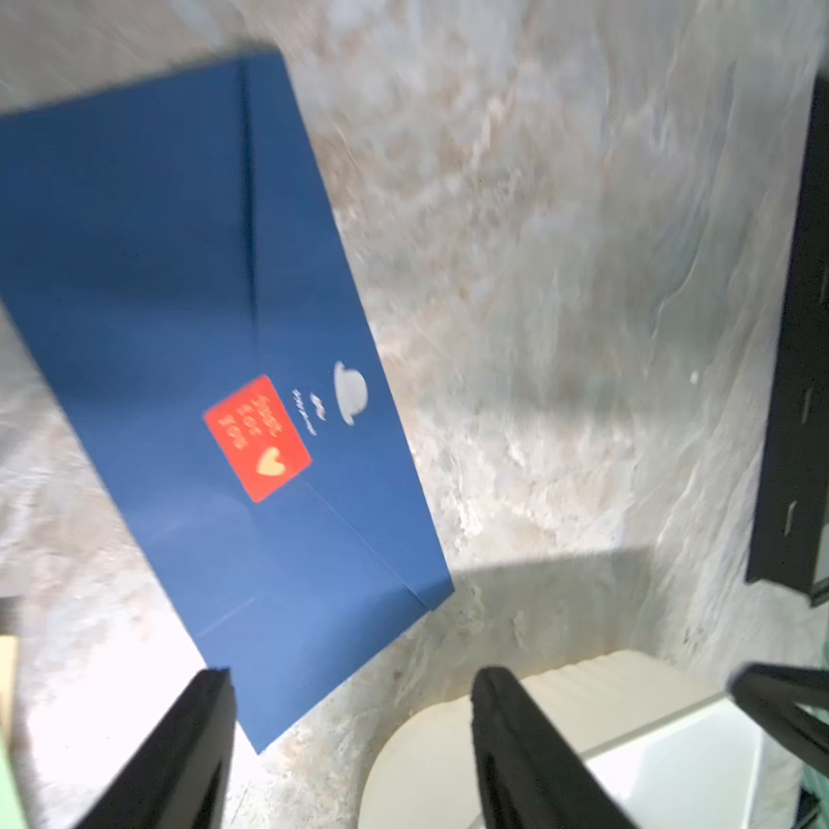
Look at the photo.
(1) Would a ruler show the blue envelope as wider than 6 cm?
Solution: Yes
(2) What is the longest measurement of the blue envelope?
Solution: Approximately 22.0 cm
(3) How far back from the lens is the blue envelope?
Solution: Approximately 14.4 cm
